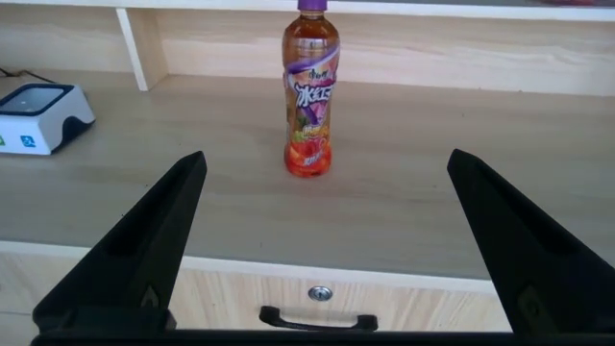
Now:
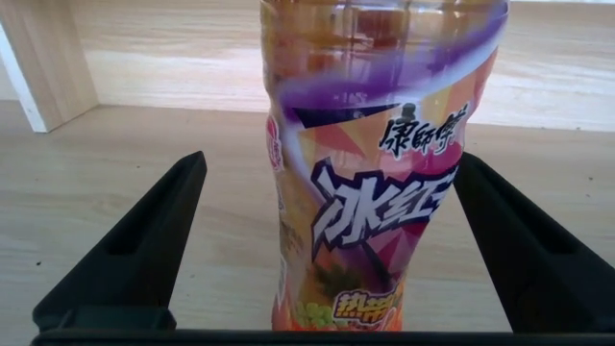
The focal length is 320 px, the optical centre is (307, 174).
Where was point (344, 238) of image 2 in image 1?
[303, 104]
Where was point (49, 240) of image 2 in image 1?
[179, 137]
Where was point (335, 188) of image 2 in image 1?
[299, 89]
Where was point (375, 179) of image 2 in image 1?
[308, 86]
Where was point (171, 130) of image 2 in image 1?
[221, 89]
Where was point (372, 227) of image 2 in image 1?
[310, 101]
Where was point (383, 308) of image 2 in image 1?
[317, 130]
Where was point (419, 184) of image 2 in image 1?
[319, 88]
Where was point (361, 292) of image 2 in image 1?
[310, 125]
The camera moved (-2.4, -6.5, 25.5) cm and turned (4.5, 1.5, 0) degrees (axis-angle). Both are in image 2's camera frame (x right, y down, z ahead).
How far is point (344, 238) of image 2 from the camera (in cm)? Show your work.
Match in image 1: (303, 104)
Lens distortion: small
Corrected for the turn = (303, 104) rotated by (-4.5, -1.5, 0) degrees = (295, 130)
Parallax in y = 130 - 238 = -108 px
Pixels from centre = 130 - 174 = -44 px
Depth = (focal length * move down - pixels from centre * move ahead) / parallax = (320 * (-6.5) - (-44) * 25.5) / (-108) = (-2080 - (-1122)) / (-108) = -958 / (-108) = 8.9 cm
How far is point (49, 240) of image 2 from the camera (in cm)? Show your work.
Match in image 1: (179, 137)
Lens distortion: small
Corrected for the turn = (179, 137) rotated by (-4.5, -1.5, 0) degrees = (170, 162)
Parallax in x = 170 - 49 = 121 px
Pixels from centre = 170 - 307 = -137 px
Depth = (focal length * move right - pixels from centre * move ahead) / parallax = (320 * (-2.4) - (-137) * 25.5) / 121 = (-768 - (-3493.5)) / 121 = 2725.5 / 121 = 22.5 cm
